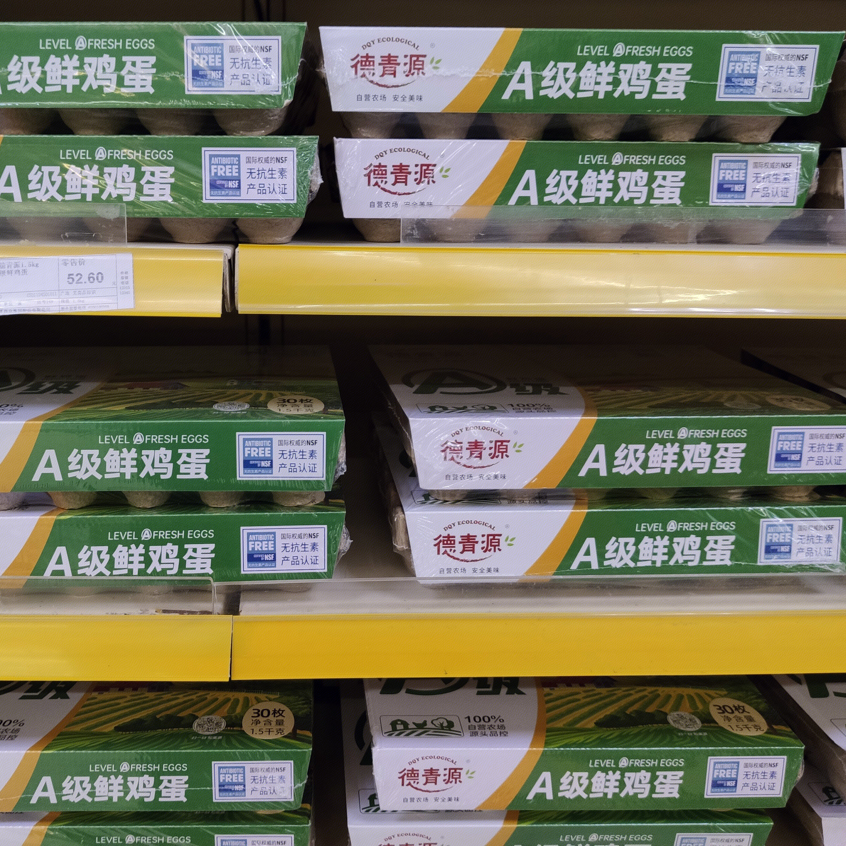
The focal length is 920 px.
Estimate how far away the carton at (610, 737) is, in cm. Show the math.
Edges: (373, 742), (801, 742)
Physical size ≈ 35.7 cm
Size in the image = 801 − 373 = 428 px
Distance = focal length × physical size / size in the image = 920 × 35.7 / 428 = 76.7 cm
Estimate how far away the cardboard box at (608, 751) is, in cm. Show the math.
Edges: (372, 742), (802, 742)
Physical size ≈ 35.9 cm
Size in the image = 802 − 372 = 430 px
Distance = focal length × physical size / size in the image = 920 × 35.9 / 430 = 76.8 cm
